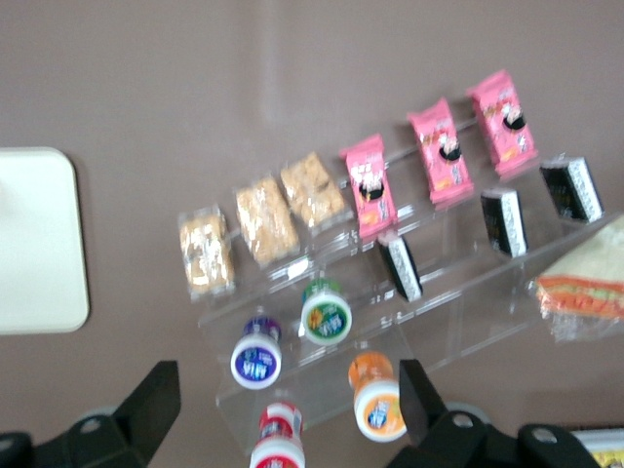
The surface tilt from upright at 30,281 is 90 degrees.
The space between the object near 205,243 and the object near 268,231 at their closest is 1.8 centimeters.
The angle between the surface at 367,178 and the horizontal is 3 degrees.
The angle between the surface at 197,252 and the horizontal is 10 degrees.
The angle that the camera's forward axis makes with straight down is 7 degrees.
